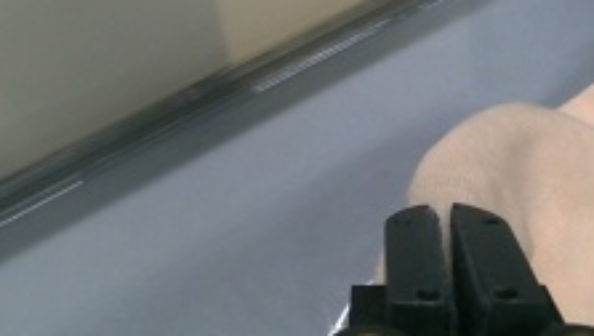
### Judging by depth only, is the spot at pixel <177, 134> nearer to the viewer than the spot at pixel <574, 228>?
nope

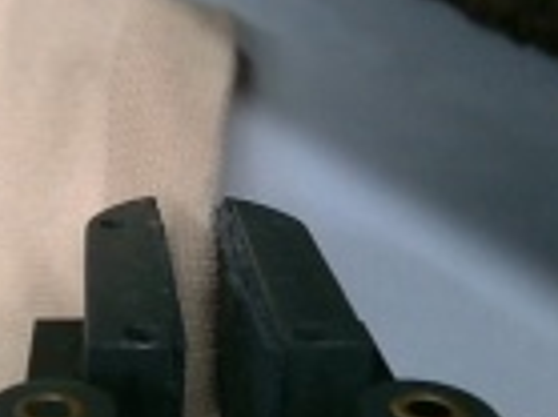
### Judging by depth only, is the spot at pixel <419, 394> nearer to the viewer than the spot at pixel <162, 118>?
yep

